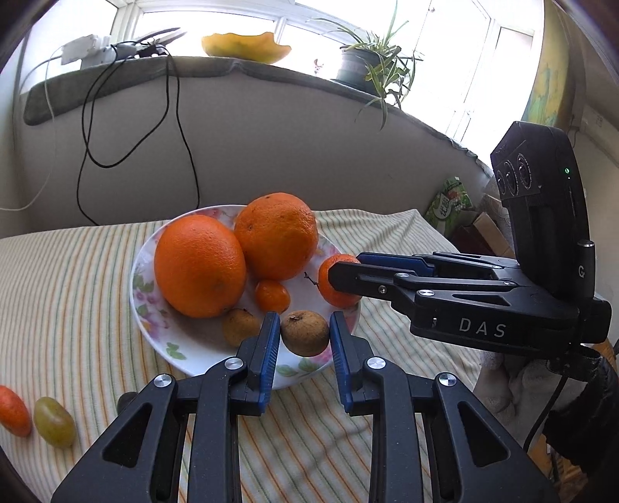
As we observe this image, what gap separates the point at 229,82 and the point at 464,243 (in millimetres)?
820

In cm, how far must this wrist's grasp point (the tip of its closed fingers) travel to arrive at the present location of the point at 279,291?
5.0

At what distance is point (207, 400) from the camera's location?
0.059 m

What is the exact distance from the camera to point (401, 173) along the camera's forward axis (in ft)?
2.007

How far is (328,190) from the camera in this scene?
0.558 m

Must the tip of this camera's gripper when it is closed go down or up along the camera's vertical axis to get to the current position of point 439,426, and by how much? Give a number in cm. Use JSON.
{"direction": "down", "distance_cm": 1.7}

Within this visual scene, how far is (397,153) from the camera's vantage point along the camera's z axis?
555 mm

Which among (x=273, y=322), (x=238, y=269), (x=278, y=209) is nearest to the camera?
(x=273, y=322)

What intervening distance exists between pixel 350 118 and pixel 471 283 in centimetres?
46.3

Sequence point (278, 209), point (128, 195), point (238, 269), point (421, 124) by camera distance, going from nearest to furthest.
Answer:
point (238, 269), point (278, 209), point (128, 195), point (421, 124)

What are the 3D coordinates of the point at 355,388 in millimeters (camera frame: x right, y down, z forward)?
(17, 45, 72)

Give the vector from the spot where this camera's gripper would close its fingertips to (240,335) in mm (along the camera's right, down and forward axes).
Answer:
(-41, 16, 13)

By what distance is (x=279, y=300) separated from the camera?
173 millimetres

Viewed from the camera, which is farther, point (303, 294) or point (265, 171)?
point (265, 171)

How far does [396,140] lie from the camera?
52.2 cm

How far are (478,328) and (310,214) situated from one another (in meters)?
0.144

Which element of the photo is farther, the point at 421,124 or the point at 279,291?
the point at 421,124

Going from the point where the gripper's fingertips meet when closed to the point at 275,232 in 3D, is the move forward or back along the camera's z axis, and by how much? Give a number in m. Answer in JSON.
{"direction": "forward", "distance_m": 0.036}

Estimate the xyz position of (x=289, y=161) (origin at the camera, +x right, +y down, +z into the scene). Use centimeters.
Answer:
(-3.1, -19.8, 46.5)

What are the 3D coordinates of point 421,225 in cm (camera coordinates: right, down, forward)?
(20.8, -5.6, 38.7)

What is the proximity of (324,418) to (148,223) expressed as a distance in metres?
0.256

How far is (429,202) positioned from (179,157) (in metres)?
0.782

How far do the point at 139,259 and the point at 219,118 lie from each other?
0.313 m

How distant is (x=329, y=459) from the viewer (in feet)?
0.358

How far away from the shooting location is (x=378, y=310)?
222mm

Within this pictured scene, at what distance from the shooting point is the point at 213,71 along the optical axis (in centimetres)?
27.6

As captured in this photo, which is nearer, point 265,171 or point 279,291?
point 279,291
